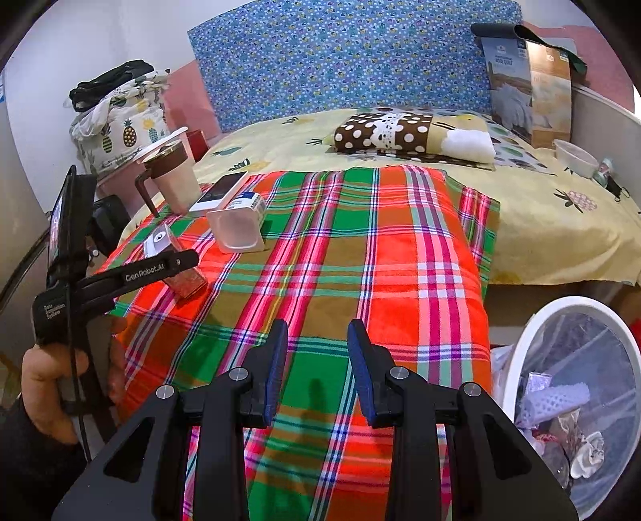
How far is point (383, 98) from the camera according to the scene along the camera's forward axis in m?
1.054

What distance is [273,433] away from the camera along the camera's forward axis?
143mm

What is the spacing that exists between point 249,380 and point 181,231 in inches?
14.44

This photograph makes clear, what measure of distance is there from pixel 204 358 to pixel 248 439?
0.290 ft

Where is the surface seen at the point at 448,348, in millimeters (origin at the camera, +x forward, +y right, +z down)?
(159, 102, 62)

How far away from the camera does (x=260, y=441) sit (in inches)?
5.47

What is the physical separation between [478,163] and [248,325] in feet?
2.261

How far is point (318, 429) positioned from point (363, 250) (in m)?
0.175

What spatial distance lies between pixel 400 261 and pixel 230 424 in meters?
0.209

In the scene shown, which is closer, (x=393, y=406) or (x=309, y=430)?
(x=393, y=406)

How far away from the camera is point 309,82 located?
1.069 meters

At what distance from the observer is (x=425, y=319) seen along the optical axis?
181 mm

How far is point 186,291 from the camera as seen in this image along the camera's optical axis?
0.250 metres

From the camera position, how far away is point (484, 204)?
1.252 feet

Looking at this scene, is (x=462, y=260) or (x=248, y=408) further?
(x=462, y=260)

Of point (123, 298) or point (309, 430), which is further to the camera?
point (123, 298)

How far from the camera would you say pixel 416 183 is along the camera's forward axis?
328 mm

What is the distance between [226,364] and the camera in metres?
0.191

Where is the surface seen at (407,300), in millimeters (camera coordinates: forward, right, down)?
(198, 80, 29)

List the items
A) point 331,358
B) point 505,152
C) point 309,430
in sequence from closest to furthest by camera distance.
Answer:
1. point 309,430
2. point 331,358
3. point 505,152

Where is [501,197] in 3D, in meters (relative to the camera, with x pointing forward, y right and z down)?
(0.411, 0.412, -0.150)

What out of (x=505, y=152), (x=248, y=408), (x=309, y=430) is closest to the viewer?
(x=248, y=408)

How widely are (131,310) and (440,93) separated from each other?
4.900 ft
